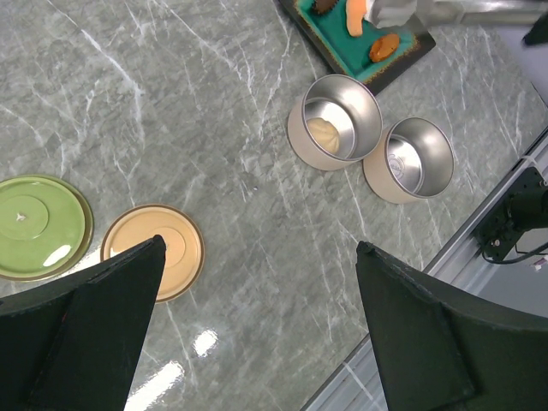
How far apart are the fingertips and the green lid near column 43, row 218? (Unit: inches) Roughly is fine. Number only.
12
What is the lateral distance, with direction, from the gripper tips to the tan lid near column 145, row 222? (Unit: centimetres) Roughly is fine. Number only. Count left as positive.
+14
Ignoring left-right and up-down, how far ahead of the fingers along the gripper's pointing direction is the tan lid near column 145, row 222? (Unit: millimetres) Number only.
149
